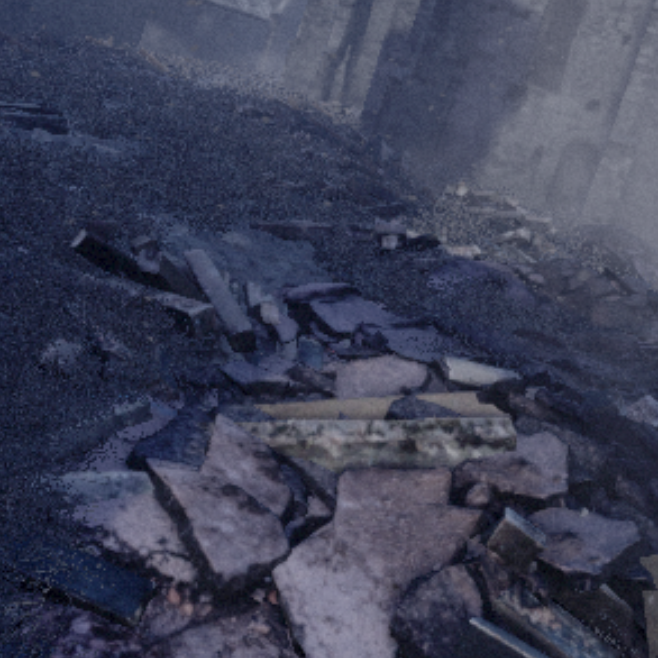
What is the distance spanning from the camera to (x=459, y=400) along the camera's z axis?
15.7 feet

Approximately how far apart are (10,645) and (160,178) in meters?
6.52

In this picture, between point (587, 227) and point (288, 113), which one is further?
point (288, 113)

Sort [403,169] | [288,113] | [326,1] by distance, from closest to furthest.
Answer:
1. [403,169]
2. [288,113]
3. [326,1]

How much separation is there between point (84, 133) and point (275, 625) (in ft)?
31.0

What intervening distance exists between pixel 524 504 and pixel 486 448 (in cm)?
40

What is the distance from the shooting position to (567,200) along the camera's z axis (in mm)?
17346

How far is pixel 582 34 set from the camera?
637 inches

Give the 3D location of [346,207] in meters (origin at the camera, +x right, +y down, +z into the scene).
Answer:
(0.24, -1.72, 9.88)

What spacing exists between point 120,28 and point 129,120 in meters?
14.4

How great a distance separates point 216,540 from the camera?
3.42m

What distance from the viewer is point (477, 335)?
21.5 feet

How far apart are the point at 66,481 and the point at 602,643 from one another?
253cm

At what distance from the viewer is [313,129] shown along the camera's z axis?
649 inches

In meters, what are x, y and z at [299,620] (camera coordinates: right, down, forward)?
(-0.13, 1.22, 3.34)

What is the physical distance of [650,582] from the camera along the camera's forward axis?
339 cm

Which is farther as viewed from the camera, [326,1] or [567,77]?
[326,1]

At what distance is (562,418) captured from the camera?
15.0 feet

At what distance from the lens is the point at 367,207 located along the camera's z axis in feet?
34.2

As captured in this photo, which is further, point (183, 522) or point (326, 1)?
point (326, 1)

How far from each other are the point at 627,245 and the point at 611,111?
5.72m

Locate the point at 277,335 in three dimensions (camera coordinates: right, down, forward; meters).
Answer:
(-0.43, 0.03, 5.92)

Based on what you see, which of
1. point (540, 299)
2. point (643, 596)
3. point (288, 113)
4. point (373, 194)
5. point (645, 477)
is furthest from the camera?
point (288, 113)
